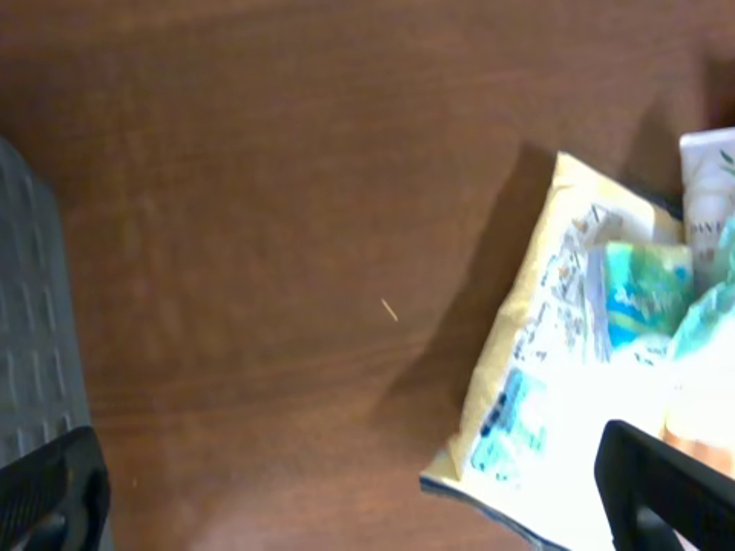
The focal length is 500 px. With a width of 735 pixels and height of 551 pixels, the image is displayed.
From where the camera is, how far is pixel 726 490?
6.8cm

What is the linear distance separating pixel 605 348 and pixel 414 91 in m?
0.204

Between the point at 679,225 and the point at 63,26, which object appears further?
the point at 63,26

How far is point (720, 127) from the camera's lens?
0.336 metres

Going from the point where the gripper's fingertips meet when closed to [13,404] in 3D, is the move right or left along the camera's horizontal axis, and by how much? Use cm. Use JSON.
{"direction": "left", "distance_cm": 17.2}

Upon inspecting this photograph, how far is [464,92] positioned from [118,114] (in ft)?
0.791

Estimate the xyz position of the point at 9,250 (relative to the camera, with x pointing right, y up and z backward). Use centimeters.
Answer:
(-19.5, 1.4, -26.3)

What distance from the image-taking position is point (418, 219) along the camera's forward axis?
333 mm

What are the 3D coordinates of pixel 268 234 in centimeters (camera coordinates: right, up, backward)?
(-6.6, 2.7, -33.3)

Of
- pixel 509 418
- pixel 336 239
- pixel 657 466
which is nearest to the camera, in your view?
pixel 657 466

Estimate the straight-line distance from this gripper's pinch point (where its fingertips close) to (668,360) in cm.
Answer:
21.6

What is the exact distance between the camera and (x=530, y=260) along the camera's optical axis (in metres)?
0.301

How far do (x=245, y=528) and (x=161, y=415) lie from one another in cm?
9.1

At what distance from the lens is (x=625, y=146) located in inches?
13.21

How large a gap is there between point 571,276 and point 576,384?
0.064m

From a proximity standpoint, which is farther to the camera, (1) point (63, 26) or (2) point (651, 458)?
(1) point (63, 26)

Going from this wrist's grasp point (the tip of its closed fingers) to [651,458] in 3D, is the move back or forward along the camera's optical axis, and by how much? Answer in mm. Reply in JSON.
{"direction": "back", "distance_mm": 18}

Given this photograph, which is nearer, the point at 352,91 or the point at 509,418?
the point at 509,418

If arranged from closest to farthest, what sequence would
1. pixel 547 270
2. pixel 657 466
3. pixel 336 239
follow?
1. pixel 657 466
2. pixel 547 270
3. pixel 336 239

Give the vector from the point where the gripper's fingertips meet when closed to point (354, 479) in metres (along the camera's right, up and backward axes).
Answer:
(-0.005, -0.097, -0.222)

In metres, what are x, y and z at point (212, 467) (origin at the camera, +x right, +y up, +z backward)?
(-0.101, -0.125, -0.319)

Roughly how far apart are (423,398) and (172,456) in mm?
168

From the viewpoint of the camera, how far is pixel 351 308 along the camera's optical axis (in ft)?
1.074

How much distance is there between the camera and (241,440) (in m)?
0.320

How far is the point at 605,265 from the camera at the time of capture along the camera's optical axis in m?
0.279

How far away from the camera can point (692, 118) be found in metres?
0.337

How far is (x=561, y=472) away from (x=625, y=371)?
0.066m
